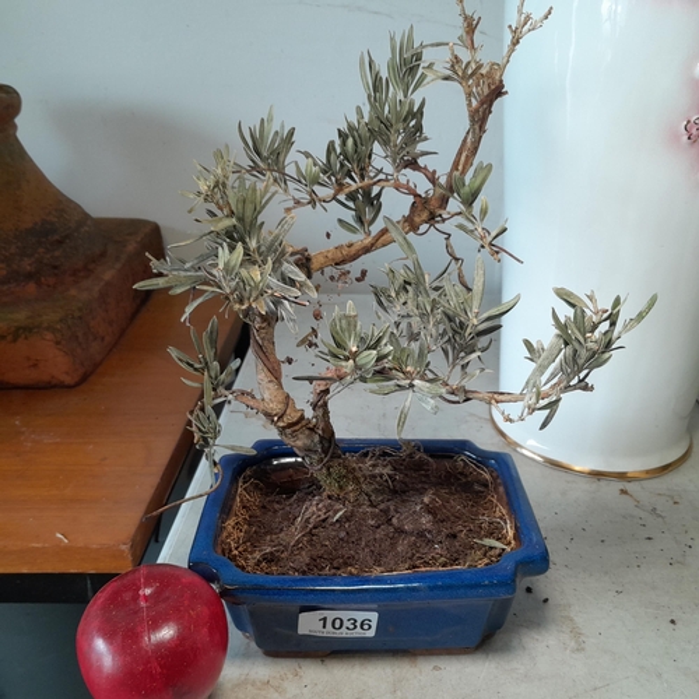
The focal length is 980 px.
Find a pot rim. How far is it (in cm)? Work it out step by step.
Location: (382, 582)
Edge pixels: (197, 534), (541, 537)
Apparent span = √((541 - 197)² + (537 - 534)²) = 344 px
True span ≈ 19.0 cm
Distance from the camera = focal length × true span / apparent span = 980 × 19.0 / 344 = 54.1 cm
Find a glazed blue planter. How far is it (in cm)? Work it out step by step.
Location: (376, 594)
Edge pixels: (192, 569), (547, 569)
Apparent span = 547 - 192 = 355 px
True span ≈ 19.8 cm
Distance from the camera = focal length × true span / apparent span = 980 × 19.8 / 355 = 54.7 cm
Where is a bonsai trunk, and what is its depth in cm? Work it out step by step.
Location: (284, 404)
Edge pixels: (246, 319), (323, 464)
Apparent span = √((323 - 246)² + (464 - 319)²) = 164 px
True span ≈ 9.7 cm
Distance from the camera = focal length × true span / apparent span = 980 × 9.7 / 164 = 58.0 cm
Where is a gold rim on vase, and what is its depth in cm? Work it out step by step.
Location: (594, 471)
Edge pixels: (498, 432), (681, 464)
Apparent span = √((681 - 498)² + (464 - 432)²) = 186 px
True span ≈ 13.9 cm
Distance from the camera = focal length × true span / apparent span = 980 × 13.9 / 186 = 73.2 cm
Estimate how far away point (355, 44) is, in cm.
86.9
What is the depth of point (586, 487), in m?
0.724
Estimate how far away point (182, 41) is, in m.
0.878
